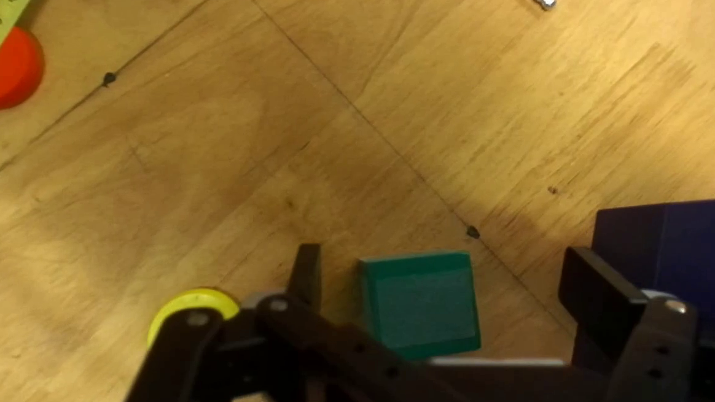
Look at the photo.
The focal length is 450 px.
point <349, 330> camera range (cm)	9.7
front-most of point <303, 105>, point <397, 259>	point <397, 259>
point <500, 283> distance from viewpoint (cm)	19.8
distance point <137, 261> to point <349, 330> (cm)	12.2
